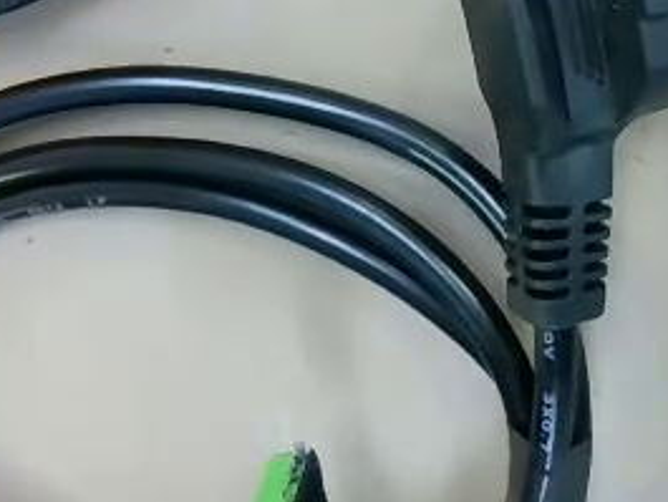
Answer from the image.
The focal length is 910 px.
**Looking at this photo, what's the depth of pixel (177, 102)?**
Roughly 156 mm.

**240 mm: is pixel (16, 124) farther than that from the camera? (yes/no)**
No.

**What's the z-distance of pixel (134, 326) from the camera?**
Roughly 180 mm.

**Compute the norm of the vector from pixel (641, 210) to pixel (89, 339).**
Roughly 111 mm.

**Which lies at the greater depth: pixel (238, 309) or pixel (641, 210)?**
Pixel (238, 309).

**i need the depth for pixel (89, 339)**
Roughly 184 mm.

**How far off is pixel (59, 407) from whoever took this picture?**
Roughly 192 mm.

